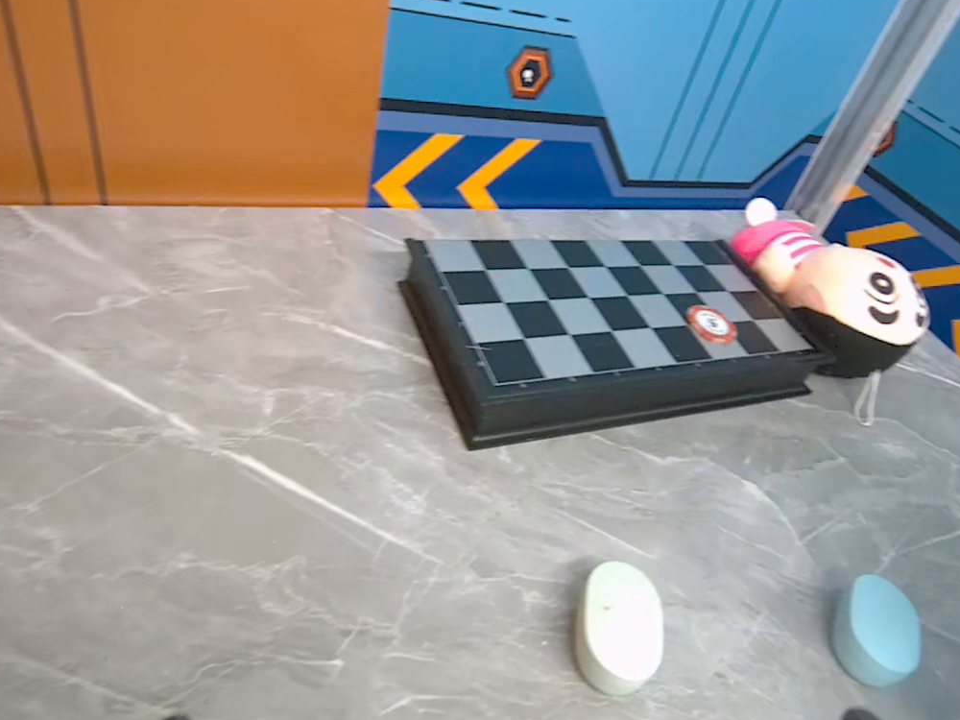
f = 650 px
If this photo were flipped horizontally, which side would the light blue case seen at 876,630 be on, right or left?
left

Would the light blue case seen at 876,630 be in the half of this photo touching the neighbouring image if the neighbour went on the right?
yes

